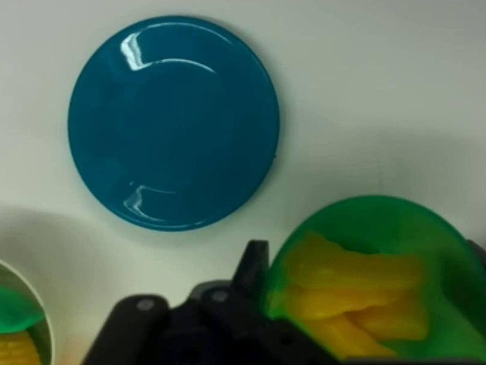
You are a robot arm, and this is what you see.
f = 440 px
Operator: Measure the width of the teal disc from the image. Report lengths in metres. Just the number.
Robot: 0.098
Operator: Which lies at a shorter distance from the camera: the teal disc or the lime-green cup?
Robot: lime-green cup
